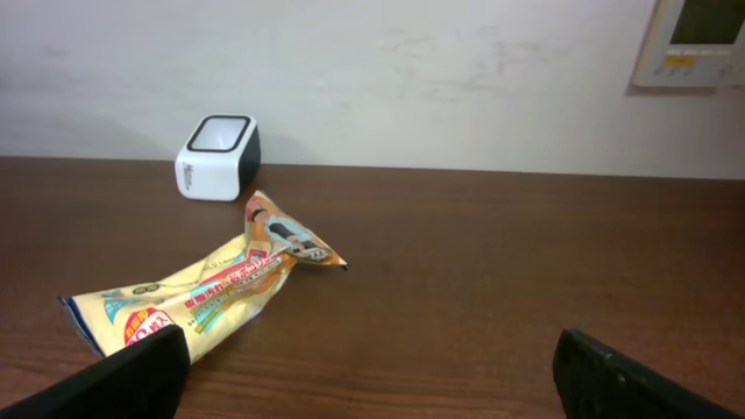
* **range to the yellow bag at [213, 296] from gripper tips:** 0.235 m.
